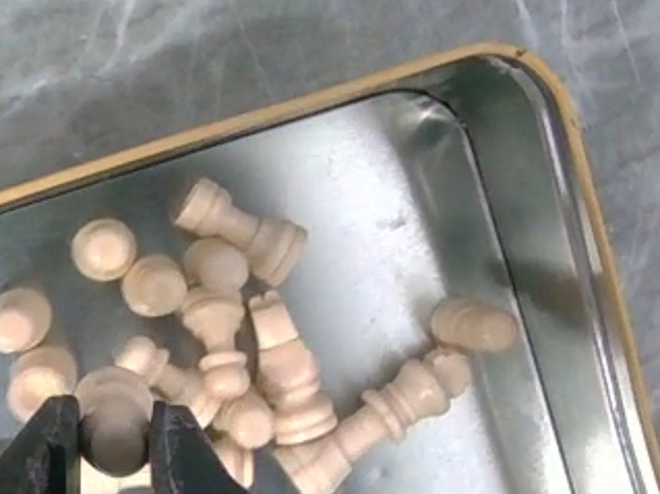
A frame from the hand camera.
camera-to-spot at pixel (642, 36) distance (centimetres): 27.4
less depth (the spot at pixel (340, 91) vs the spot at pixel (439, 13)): spot at pixel (340, 91)
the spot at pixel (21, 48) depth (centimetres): 23.0
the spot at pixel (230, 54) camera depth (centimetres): 24.4
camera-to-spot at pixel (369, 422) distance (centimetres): 23.5
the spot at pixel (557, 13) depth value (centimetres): 26.8
